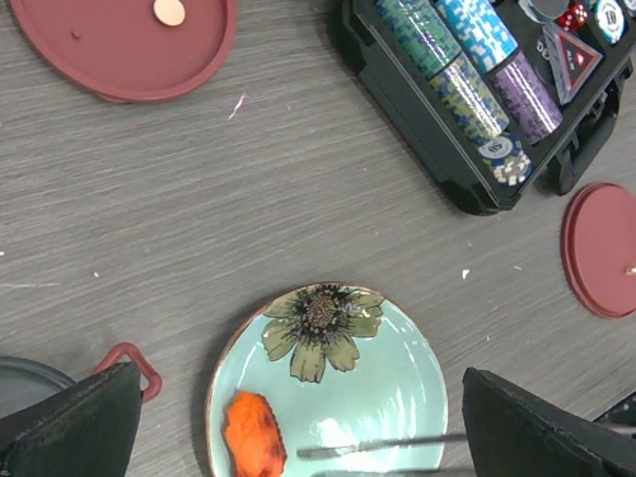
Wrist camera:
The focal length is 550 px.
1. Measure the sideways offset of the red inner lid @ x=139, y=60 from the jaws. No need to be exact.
left: 11 cm
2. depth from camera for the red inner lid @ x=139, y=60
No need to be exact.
about 37 cm
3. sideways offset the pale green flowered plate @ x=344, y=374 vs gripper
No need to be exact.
right: 3 cm
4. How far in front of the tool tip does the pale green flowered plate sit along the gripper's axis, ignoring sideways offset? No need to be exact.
about 15 cm
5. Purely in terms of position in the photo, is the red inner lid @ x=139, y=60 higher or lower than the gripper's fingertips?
higher
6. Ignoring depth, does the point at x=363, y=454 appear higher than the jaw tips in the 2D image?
no
